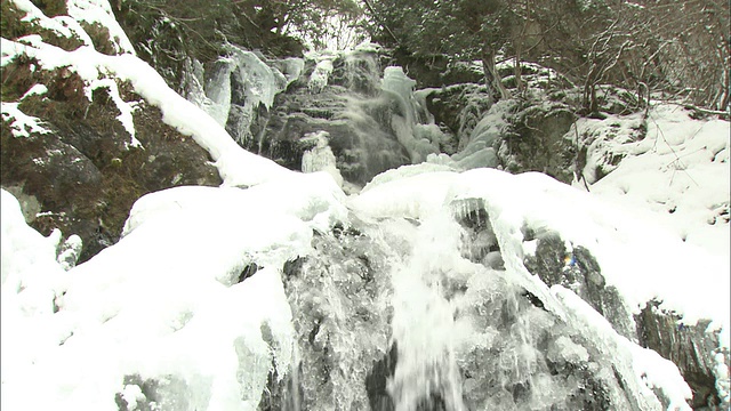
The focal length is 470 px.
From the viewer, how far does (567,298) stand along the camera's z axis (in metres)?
3.02

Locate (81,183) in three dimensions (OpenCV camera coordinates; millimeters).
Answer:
(-2119, -166, 3498)

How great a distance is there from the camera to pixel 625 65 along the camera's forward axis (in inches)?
276

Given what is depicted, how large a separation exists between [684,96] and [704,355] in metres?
4.42

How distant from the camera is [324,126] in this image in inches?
366

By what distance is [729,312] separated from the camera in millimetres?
2992

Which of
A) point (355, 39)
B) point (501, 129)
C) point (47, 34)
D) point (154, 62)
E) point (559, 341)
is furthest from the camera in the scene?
point (355, 39)

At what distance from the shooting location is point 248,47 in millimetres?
10344

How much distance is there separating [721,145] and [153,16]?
752cm

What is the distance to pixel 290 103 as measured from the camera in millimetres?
9656

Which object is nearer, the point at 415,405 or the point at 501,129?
the point at 415,405

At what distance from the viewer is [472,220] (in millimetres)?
4020

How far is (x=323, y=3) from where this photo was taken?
35.1ft

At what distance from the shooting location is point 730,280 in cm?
322

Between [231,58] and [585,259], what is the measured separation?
7.36 metres

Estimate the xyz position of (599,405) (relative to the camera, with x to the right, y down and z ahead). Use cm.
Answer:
(162, 139, 324)

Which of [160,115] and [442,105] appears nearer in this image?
[160,115]

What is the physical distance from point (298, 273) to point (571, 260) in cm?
192

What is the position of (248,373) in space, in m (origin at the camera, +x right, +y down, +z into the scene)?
(-0.63, 0.91, 2.52)

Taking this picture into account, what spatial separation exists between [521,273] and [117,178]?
3205 mm

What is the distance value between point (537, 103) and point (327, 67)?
4.77 metres

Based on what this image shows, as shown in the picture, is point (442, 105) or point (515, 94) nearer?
point (515, 94)

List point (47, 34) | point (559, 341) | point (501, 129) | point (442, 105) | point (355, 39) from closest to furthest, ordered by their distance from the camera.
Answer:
1. point (559, 341)
2. point (47, 34)
3. point (501, 129)
4. point (442, 105)
5. point (355, 39)
